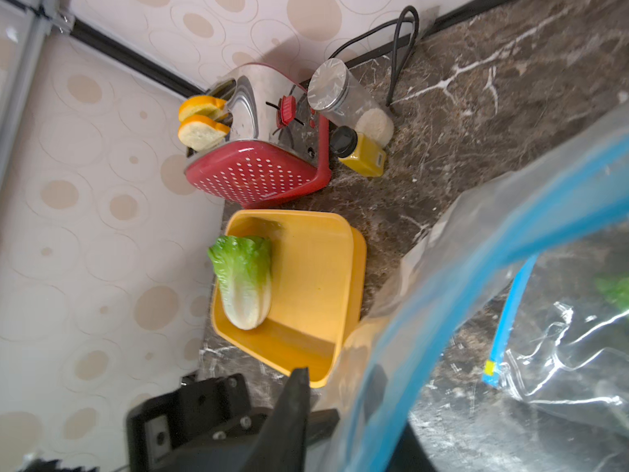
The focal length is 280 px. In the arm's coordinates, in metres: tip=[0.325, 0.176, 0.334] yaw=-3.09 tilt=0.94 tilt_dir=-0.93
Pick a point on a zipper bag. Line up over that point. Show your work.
Zipper bag: pixel (603, 384)
Where the gripper would land: (495, 328)
Error right in the picture: about 0.087 m
Error up in the picture: about -0.038 m
Picture right, in the arm's axes = (cos(yaw), sin(yaw)) = (cos(-3.09), sin(-3.09)) = (-0.999, -0.052)
Picture up, in the arm's axes = (-sin(yaw), cos(yaw)) = (0.052, -0.999)
Move = error right * picture right + error up * picture up = 0.087 * (-0.999, -0.052) + (-0.038) * (0.052, -0.999) = (-0.089, 0.033) m
Goal = tip + move = (0.325, 0.176) + (-0.089, 0.033) = (0.236, 0.209) m
Distance to move = sqrt((-0.089)^2 + 0.033^2) = 0.095 m
Lined up before the move (within 0.02 m)? 0.095 >= 0.02, so no
